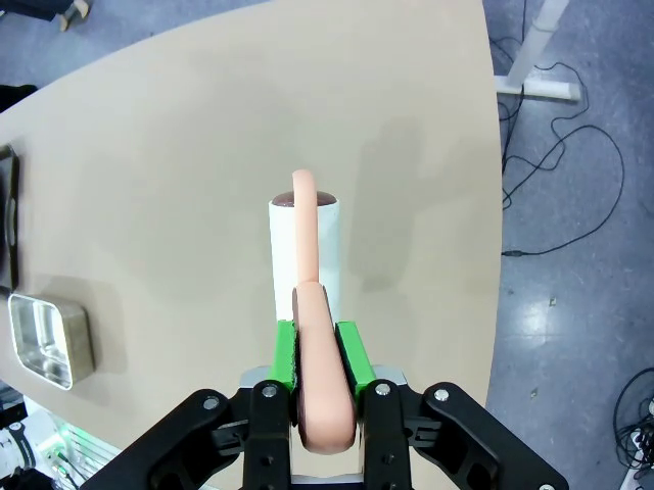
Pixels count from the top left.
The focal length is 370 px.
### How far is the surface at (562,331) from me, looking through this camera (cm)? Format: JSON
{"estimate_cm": 100.3}

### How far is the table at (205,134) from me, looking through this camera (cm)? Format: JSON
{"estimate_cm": 37.3}

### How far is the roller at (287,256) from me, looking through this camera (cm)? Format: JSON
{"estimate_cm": 20.3}

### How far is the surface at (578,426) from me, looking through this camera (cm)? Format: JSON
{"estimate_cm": 99.3}

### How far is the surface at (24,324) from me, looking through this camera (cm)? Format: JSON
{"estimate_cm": 46.0}

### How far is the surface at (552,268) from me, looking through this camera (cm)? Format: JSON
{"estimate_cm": 100.3}

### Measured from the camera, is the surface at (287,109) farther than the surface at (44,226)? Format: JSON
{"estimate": false}

